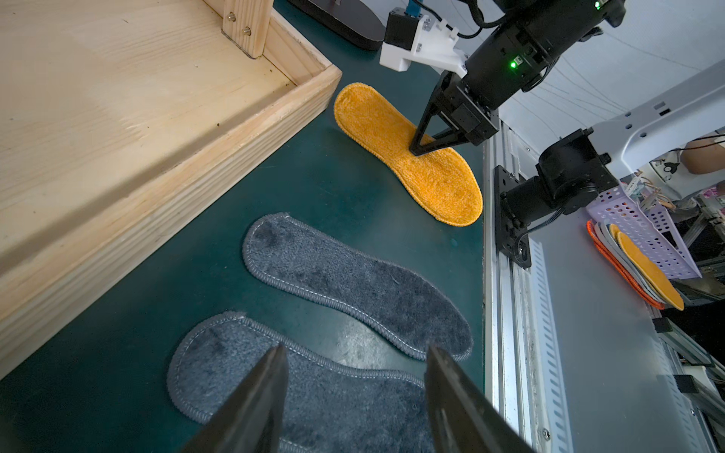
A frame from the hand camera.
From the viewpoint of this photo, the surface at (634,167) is 32.5 centimetres away.
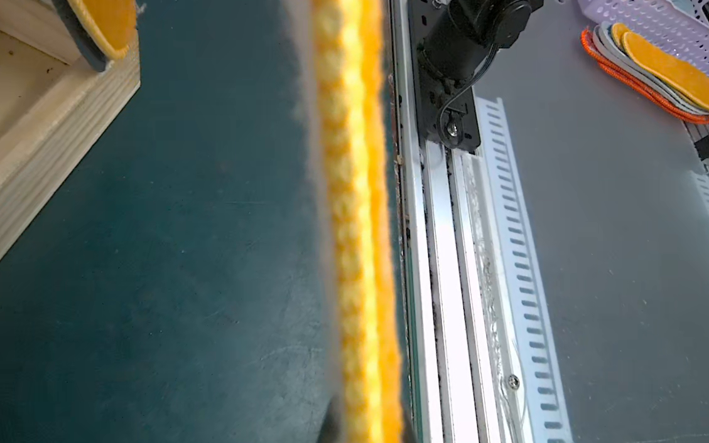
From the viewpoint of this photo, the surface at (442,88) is 42.6 centimetres away.
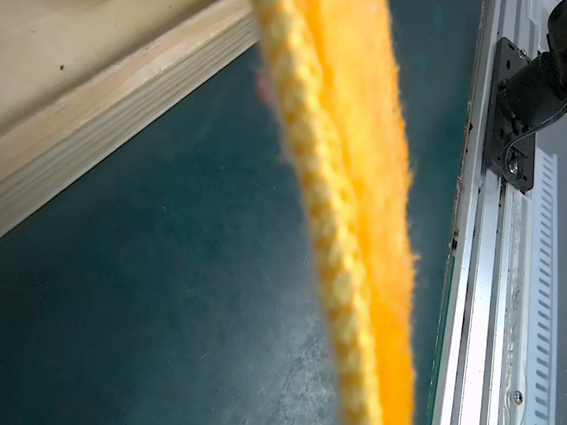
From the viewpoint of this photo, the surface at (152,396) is 23.6 centimetres away.
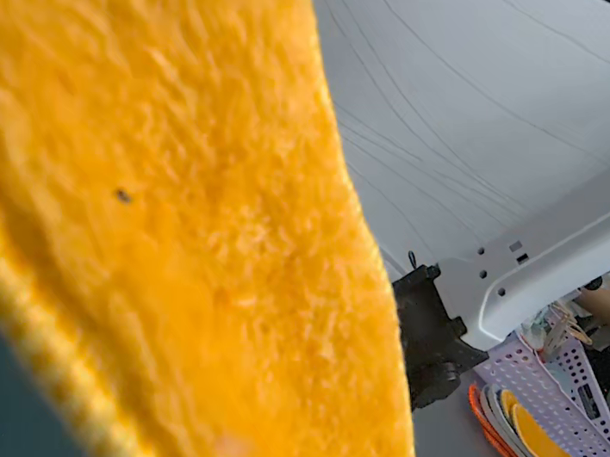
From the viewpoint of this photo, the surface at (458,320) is 45.3 centimetres away.
